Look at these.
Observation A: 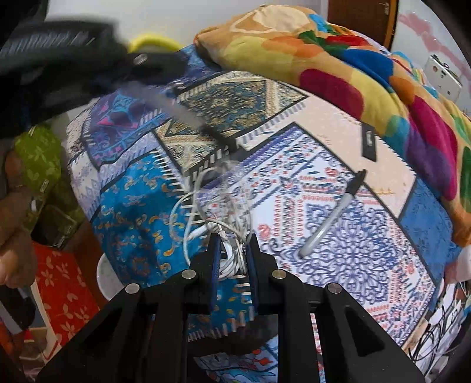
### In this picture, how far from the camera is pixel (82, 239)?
28.1 in

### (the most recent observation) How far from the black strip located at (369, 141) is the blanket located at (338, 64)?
7.0 in

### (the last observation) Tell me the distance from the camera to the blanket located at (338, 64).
9.3 in

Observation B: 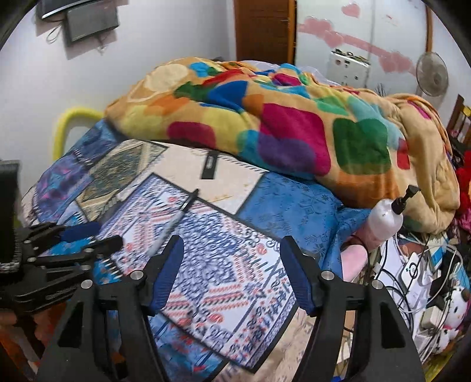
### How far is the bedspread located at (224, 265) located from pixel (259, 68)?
39.3 in

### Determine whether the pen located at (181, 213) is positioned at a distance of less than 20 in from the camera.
yes

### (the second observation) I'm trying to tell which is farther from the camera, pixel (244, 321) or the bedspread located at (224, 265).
the bedspread located at (224, 265)

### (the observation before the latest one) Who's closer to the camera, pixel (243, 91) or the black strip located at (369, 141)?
the black strip located at (369, 141)

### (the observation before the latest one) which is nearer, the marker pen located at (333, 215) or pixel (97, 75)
pixel (97, 75)

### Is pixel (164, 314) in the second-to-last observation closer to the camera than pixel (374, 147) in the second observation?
yes

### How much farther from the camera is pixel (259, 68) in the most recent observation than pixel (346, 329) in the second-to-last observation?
30.5 in

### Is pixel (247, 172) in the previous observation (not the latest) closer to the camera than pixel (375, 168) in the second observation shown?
yes

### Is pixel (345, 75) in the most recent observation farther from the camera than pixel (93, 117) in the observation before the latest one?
yes

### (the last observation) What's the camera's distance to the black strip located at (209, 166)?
13.1 in

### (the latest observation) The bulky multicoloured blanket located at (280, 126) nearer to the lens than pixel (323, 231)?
no

